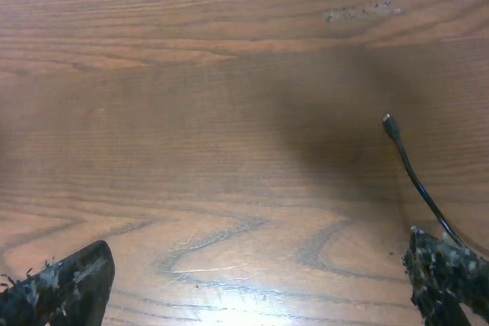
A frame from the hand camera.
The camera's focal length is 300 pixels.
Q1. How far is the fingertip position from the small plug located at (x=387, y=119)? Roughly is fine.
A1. Looks like 0.25 meters.

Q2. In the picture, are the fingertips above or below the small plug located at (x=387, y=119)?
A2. In the picture, the fingertips are below the small plug located at (x=387, y=119).

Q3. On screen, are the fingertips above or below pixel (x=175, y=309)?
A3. In the image, the fingertips are above pixel (x=175, y=309).

